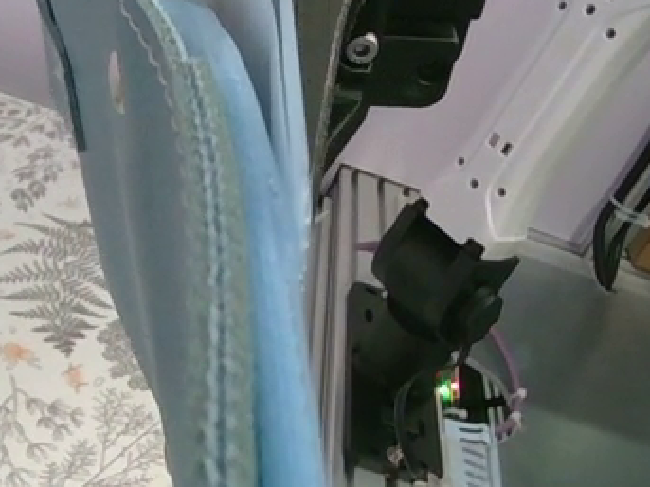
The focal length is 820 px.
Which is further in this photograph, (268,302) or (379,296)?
(379,296)

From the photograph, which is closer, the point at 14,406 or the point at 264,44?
the point at 264,44

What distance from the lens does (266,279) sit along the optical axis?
0.269 feet

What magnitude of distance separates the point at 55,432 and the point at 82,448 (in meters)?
0.019

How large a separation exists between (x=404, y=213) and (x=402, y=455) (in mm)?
167

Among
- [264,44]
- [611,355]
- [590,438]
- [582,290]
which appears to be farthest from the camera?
[582,290]

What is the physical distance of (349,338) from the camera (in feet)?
2.158

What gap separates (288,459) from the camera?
0.071 meters

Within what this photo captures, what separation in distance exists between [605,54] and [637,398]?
1.248ft

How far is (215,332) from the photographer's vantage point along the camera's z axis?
0.078 metres

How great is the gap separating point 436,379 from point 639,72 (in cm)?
41.1

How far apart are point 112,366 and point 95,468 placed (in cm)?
8.8

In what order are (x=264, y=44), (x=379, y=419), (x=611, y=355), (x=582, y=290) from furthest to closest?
(x=582, y=290), (x=611, y=355), (x=379, y=419), (x=264, y=44)

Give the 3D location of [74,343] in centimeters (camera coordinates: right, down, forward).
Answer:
(-17.5, 7.0, 55.4)

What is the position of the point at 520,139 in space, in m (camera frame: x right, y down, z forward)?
(0.118, -0.064, 0.521)

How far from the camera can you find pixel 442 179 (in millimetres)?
560

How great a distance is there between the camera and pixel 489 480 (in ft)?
1.969

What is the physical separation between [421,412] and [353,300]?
12.2 cm

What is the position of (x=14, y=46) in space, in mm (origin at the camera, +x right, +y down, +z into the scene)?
(-324, -205, 822)

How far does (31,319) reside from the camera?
0.557 metres

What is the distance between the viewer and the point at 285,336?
0.079m

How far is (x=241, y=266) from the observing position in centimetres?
8.2

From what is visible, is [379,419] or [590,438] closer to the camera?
[379,419]
